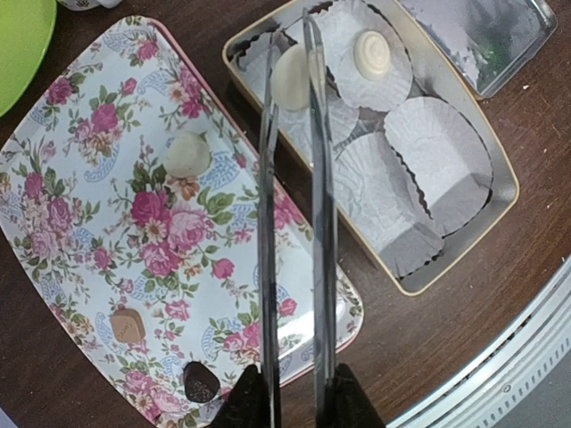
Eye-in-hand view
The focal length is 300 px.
If I'm looking through this camera, how far away is the point at (176, 46)? I need it in millimetres. Just the number.
Answer:
175
I need to know if the point at (290, 319) is closer than 450 millimetres to the camera.
Answer:
Yep.
Which of these is closer to the viewer: the point at (382, 328) or the point at (368, 96)?
Answer:
point at (368, 96)
How far does the camera sit from the point at (548, 158)? I need it in millimetres. Just the number.
Answer:
219
For this image, determine the depth of the point at (391, 93). I need it in millimetres. Just the number.
Answer:
198
Looking at this photo, what's the depth of the point at (360, 211)? I need it in millimetres. Just the number.
Answer:
204
